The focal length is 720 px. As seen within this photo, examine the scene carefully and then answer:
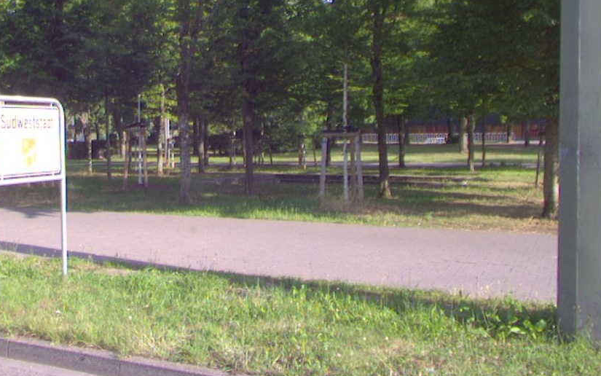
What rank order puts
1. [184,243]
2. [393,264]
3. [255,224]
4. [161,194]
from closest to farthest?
[393,264] → [184,243] → [255,224] → [161,194]

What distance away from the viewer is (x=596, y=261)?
5145 millimetres

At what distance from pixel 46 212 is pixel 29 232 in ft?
7.00

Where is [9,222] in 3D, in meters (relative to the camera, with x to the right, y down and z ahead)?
(-4.47, 0.54, 10.47)

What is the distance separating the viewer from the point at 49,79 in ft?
42.9

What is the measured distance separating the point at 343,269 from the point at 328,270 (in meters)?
0.18

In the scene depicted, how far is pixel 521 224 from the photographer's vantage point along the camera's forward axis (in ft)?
35.0

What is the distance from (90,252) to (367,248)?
3.22 metres

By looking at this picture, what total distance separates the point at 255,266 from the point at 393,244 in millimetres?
2000

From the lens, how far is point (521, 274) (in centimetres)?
741

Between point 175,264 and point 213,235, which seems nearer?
point 175,264

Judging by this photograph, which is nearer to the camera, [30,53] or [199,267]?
[199,267]

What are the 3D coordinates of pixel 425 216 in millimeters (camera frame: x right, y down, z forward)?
(1822, 408, 11583)

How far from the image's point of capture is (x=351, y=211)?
38.4ft

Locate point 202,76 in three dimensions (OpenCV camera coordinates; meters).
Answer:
(-1.81, -1.98, 13.14)

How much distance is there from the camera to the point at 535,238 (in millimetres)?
9385

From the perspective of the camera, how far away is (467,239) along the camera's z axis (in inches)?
366

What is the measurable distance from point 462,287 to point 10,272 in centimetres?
427

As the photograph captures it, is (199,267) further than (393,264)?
No

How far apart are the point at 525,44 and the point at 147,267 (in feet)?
20.0

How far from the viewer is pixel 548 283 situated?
7022mm

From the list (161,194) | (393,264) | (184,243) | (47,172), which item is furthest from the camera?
(161,194)

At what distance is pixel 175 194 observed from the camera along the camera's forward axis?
51.0 ft
